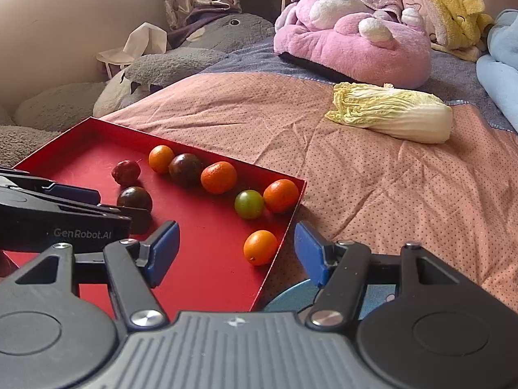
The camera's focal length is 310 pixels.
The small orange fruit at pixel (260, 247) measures 2.9 cm across.
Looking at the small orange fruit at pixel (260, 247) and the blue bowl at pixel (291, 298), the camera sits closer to the blue bowl.
